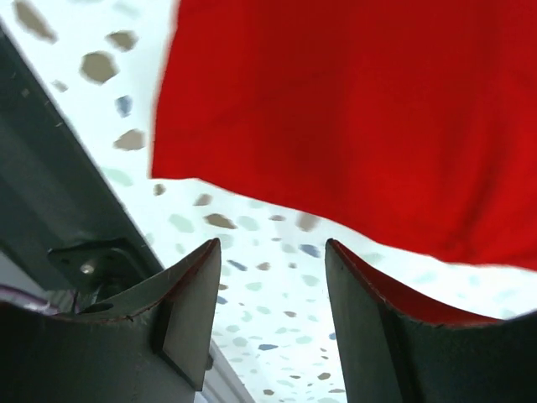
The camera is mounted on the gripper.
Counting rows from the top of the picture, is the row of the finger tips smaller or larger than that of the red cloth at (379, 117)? larger
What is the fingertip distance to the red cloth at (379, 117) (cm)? 8.3
